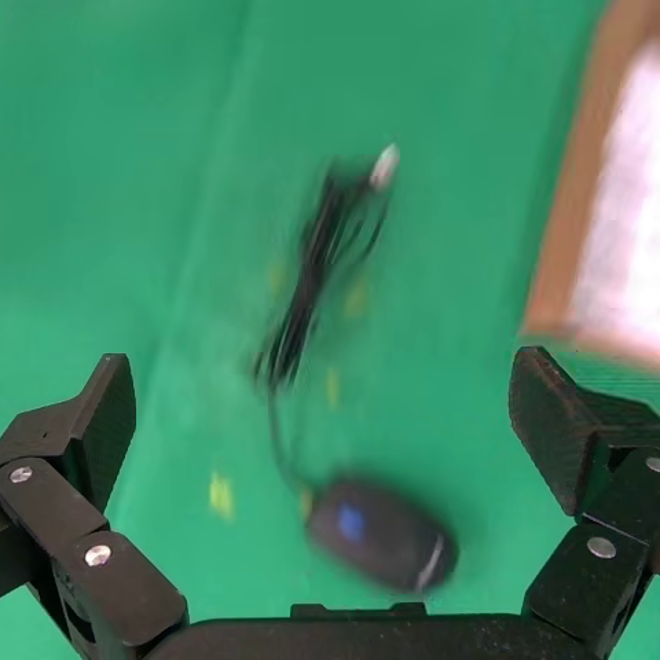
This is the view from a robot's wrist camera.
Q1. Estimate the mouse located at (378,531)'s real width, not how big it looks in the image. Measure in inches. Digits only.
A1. 2.2

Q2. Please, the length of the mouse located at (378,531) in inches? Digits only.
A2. 3.8

